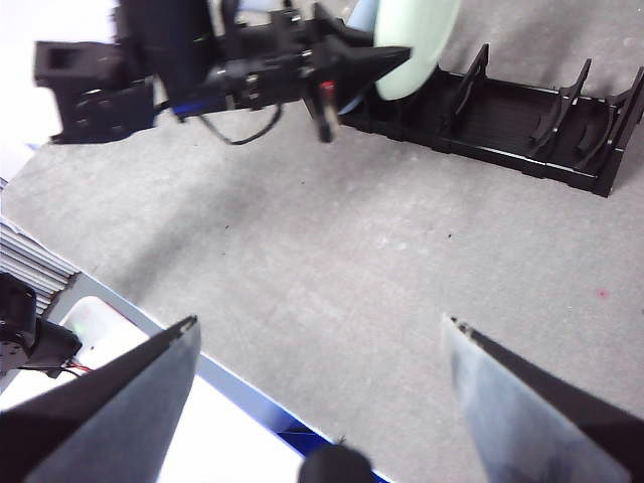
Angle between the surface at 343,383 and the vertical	90 deg
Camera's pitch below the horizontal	57 deg
